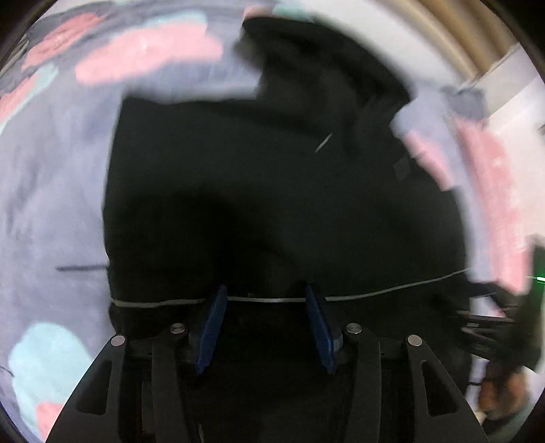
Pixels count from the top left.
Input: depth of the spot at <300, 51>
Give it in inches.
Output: 9.0
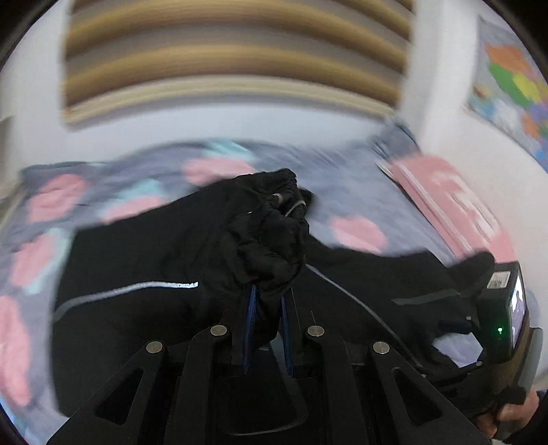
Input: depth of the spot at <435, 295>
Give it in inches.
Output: 13.5
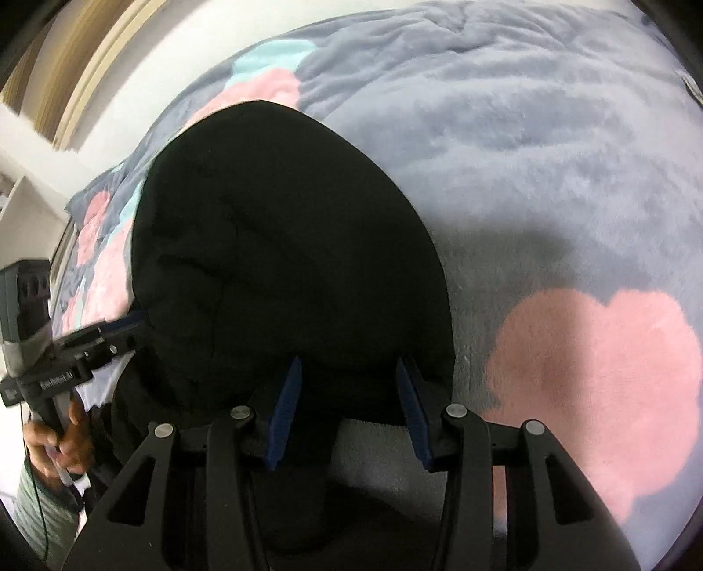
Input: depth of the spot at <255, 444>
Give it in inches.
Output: 2.6
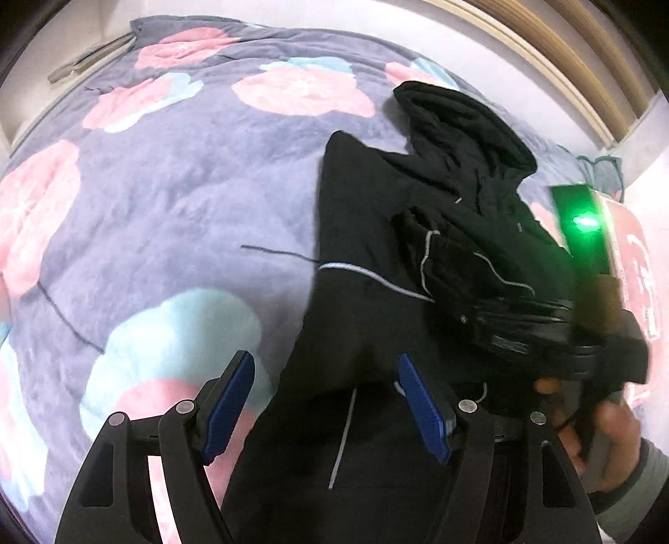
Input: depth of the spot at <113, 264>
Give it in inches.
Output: 7.6
